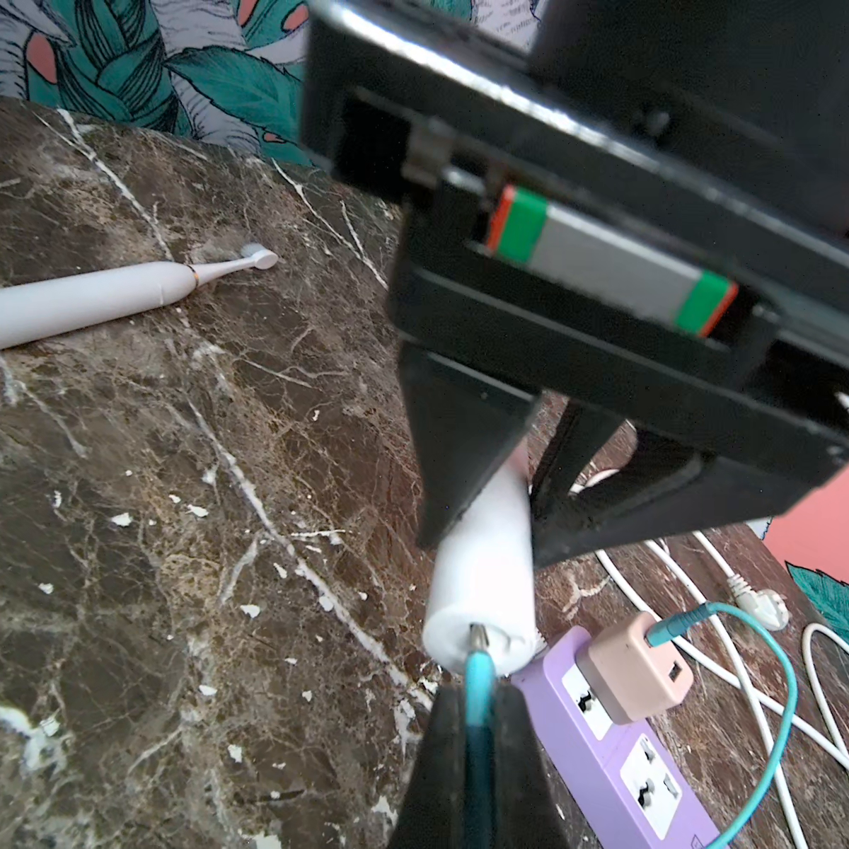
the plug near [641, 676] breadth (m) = 0.050
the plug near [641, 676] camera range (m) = 0.241
